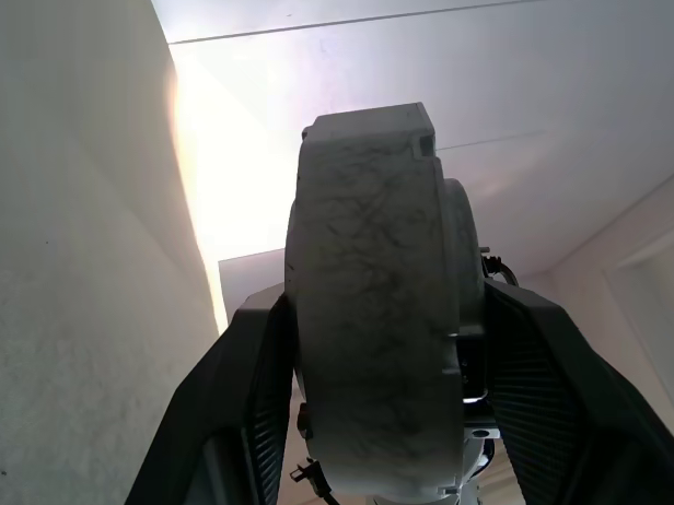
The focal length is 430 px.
Which is nearer in depth, the spot at [393, 24] or the spot at [381, 237]?
the spot at [381, 237]
Need depth of the spot at [411, 166] from the camera.
9.1 centimetres
Let me check the distance from the spot at [450, 254] to the spot at [411, 166].
2.2 centimetres
Estimate the real-world distance between the spot at [381, 237] and the spot at [393, 24].
78.0 centimetres
does the spot at [450, 254] sit further than 10 centimetres away from the lens
(yes/no)
no
For this image, determine the depth of the spot at [508, 296].
8.4 centimetres
